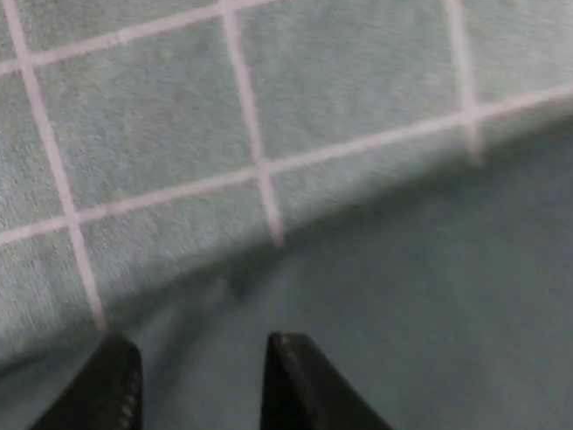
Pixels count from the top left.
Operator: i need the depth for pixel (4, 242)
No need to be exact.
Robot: 0.19 m.
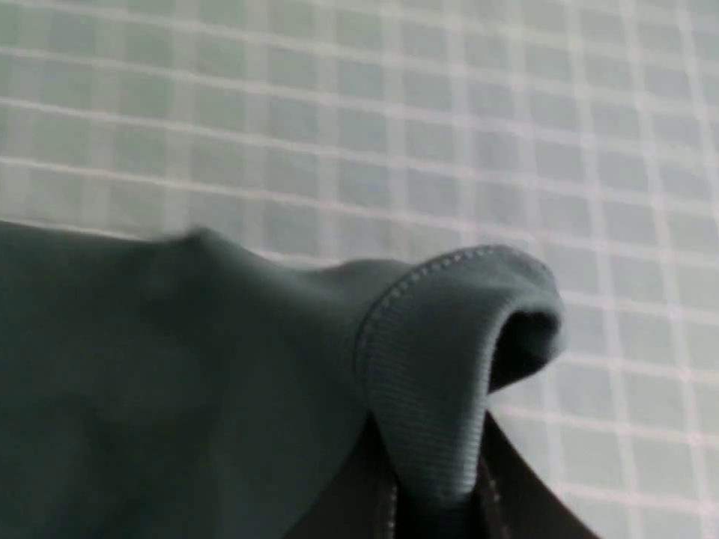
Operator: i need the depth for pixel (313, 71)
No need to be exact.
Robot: 0.47 m.
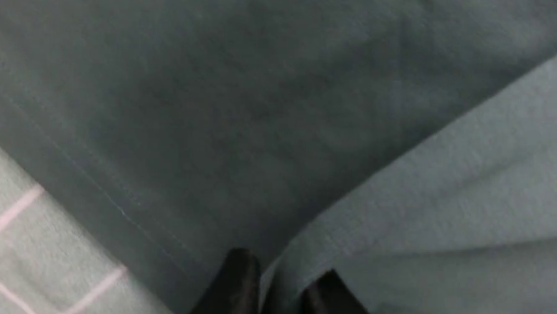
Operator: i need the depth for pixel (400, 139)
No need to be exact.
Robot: 0.17 m.
